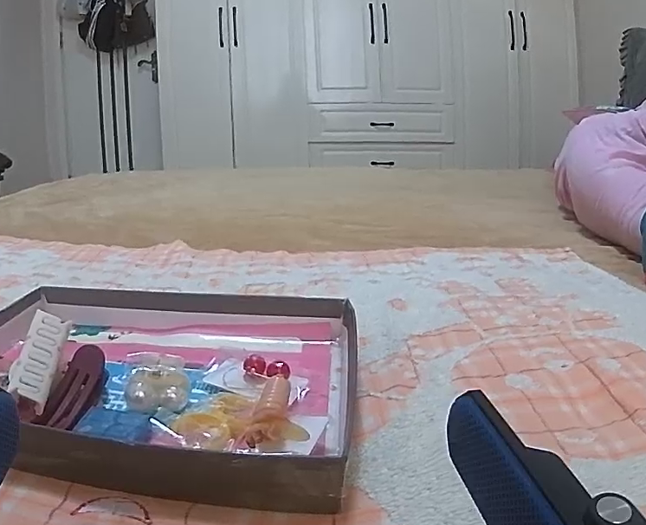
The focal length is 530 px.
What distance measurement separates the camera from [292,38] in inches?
103.71

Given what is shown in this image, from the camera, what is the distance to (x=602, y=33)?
2369mm

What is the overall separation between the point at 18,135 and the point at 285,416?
3.284m

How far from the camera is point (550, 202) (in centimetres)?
125.8

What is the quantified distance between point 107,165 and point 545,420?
3442 mm

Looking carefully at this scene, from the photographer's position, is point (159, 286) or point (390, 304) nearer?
point (390, 304)

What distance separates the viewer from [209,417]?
31.5 cm

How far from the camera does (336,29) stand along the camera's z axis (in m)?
2.624

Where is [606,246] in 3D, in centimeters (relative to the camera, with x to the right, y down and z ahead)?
(48.3, -2.3, 80.9)

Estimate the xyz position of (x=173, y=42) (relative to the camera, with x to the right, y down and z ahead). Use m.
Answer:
(-0.776, -1.194, 2.615)

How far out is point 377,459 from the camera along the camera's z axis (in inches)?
11.94

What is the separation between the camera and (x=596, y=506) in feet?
0.233

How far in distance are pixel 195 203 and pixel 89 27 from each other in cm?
260.6

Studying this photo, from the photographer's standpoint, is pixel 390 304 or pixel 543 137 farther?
pixel 543 137

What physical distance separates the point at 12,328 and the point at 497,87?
2.800m

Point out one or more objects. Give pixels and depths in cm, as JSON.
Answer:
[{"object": "dark red clip", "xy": [76, 377], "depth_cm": 33.7}, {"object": "shallow grey box", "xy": [152, 472], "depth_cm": 25.7}]

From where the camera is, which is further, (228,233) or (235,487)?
(228,233)

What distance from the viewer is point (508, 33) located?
263.0 centimetres
